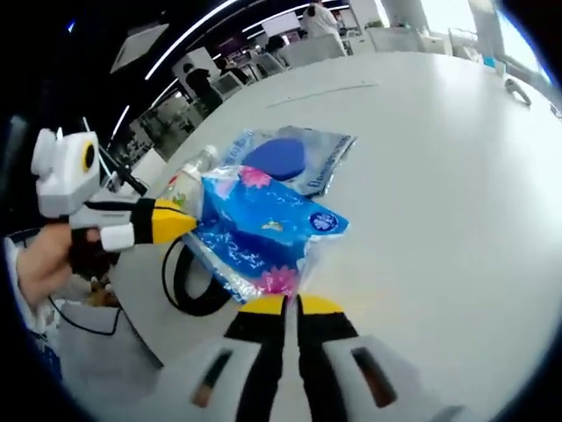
How far are the surface at (425, 148) and the surface at (340, 331) from each other?
A. 25.6 inches
B. 8.4 inches
C. 12.2 inches
D. 17.7 inches
Answer: B
From the viewpoint of this shot, is the surface at (413, 280) under 2 inches away?
A. Yes
B. No
Answer: B
What distance is the surface at (425, 148) from the camera at?
A. 11.9 inches
B. 21.8 inches
C. 6.5 inches
Answer: C
What's the z-distance of the surface at (293, 165) from the camera?
A. 8.6 inches
B. 4.8 inches
Answer: A
Estimate, in the real 3D scene, the distance from the surface at (293, 165) to the surface at (392, 289).
A. 6.7 inches
B. 12.7 inches
Answer: A
distance from the surface at (267, 126) to the surface at (413, 280)?
A. 14.3 inches
B. 29.8 inches
C. 20.6 inches
D. 9.9 inches
Answer: A
For this image, is the surface at (392, 289) less than 7.3 inches away from the camera?
A. Yes
B. No
Answer: A
How far is the surface at (320, 58) from me, looking through this camera?
A. 16.6 inches
B. 66.5 inches
C. 26.4 inches
D. 41.9 inches
Answer: D
